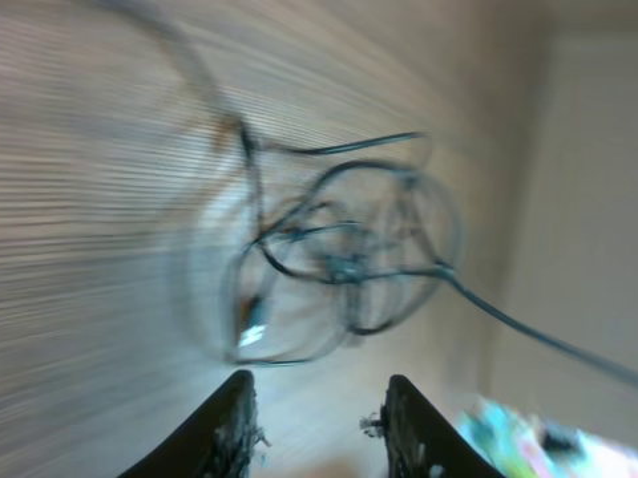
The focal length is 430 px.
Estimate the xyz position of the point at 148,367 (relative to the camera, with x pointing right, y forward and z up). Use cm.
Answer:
(-8.7, 22.2, -6.6)

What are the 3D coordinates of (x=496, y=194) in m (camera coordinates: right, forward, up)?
(0.284, 0.682, 0.071)

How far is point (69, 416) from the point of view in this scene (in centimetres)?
19.4

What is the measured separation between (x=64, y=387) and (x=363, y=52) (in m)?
0.279

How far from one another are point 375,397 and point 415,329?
0.323 ft

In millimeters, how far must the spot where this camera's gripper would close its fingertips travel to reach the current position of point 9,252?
137

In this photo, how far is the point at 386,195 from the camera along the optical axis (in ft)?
1.274

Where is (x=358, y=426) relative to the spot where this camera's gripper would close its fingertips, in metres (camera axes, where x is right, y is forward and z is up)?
(0.040, 0.349, -0.161)

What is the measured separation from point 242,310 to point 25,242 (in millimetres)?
130

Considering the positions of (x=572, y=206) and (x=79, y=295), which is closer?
(x=79, y=295)

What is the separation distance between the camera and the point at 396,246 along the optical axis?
0.427 meters

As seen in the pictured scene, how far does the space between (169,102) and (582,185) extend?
2.858 feet

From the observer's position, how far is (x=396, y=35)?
13.65 inches

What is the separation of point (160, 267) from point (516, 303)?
2.894 feet

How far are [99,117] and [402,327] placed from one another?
0.384 meters

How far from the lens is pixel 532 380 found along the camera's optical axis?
0.911 meters

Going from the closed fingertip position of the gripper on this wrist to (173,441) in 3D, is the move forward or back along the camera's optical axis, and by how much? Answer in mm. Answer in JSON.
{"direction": "back", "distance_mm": 33}

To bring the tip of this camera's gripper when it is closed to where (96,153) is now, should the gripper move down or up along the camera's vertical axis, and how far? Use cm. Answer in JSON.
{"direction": "up", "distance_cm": 7.0}

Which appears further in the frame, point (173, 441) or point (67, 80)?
point (67, 80)

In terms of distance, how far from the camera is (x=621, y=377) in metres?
0.809

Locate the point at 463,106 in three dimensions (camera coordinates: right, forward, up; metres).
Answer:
(0.167, 0.495, 0.153)

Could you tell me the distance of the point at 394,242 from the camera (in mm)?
420

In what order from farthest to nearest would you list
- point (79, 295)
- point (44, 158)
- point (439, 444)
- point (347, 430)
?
point (347, 430) > point (79, 295) > point (44, 158) > point (439, 444)

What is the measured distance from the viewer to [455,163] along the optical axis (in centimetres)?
50.9

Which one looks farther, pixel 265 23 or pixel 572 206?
pixel 572 206

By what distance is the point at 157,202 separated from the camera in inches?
8.14

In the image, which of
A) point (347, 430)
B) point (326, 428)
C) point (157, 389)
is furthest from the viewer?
point (347, 430)
